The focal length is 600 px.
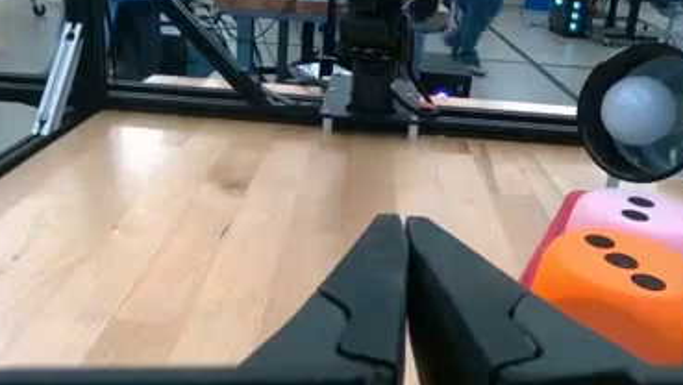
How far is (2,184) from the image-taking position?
1.823ft

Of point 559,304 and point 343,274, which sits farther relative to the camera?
point 559,304

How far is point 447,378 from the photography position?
81 mm

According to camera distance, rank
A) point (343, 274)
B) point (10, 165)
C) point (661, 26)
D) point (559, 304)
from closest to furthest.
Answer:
point (343, 274) < point (559, 304) < point (10, 165) < point (661, 26)

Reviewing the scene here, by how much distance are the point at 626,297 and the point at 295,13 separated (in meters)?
1.752

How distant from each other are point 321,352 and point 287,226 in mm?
453

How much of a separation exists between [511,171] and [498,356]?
62.1cm

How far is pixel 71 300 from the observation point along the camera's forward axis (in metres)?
0.404

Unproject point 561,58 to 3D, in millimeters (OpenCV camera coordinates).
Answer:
(1561, -952, 4161)

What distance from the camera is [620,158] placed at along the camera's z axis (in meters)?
0.487

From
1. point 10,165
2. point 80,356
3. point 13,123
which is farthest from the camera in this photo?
point 13,123

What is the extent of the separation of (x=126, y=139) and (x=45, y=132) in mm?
86

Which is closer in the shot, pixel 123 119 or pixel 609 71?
pixel 609 71

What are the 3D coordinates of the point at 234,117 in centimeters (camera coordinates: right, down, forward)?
(-13.6, -9.6, 76.3)

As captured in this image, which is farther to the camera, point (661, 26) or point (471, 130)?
point (661, 26)

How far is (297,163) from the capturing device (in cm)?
64.4

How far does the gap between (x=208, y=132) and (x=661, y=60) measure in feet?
1.577

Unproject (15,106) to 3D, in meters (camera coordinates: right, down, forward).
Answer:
(-0.480, -0.128, 0.883)

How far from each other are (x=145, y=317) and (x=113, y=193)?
195 millimetres

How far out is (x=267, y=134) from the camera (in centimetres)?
72.3

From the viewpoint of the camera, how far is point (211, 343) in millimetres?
375

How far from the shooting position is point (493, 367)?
6.3cm

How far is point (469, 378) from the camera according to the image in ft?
0.236
